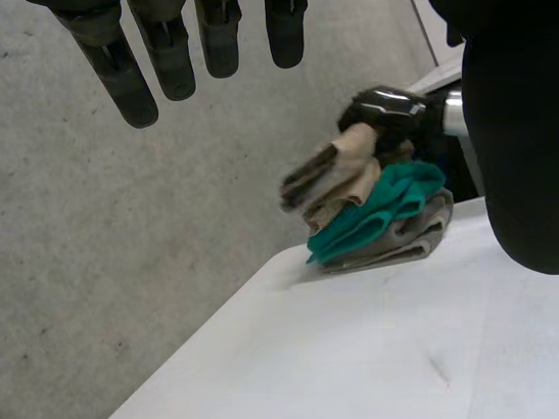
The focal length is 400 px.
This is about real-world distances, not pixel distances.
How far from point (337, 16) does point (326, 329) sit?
1439 mm

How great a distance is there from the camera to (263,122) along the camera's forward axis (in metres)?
1.096

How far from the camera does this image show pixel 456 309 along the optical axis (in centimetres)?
44.1

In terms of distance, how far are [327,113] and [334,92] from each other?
0.126 metres

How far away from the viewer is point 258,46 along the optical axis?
1.161 metres

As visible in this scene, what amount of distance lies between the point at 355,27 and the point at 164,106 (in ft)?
3.881

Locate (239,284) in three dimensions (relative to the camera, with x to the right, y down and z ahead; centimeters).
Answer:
(-8.7, 16.7, 89.1)

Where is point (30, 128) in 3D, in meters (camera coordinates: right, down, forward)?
(-0.395, -0.129, 0.653)

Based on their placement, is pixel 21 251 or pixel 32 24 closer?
pixel 21 251

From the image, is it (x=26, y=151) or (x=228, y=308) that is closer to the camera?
(x=26, y=151)

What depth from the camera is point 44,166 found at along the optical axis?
654mm

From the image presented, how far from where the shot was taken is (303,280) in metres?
0.740

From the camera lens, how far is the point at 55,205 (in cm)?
65.0

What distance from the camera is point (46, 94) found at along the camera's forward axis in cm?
68.4

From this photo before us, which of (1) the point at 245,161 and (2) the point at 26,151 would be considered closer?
(2) the point at 26,151

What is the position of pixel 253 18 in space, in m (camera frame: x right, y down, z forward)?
(-0.073, -0.555, 1.179)

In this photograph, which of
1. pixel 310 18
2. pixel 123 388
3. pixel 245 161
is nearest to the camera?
pixel 123 388

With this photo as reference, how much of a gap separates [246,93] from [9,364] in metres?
0.785

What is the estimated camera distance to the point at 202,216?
86.4 centimetres

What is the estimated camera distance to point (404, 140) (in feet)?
2.017

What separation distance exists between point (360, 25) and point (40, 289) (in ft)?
5.435

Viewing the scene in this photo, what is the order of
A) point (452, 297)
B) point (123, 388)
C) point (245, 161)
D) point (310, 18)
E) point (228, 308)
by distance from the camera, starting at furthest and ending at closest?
point (310, 18)
point (245, 161)
point (228, 308)
point (123, 388)
point (452, 297)

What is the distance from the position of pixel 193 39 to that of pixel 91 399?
0.784 m
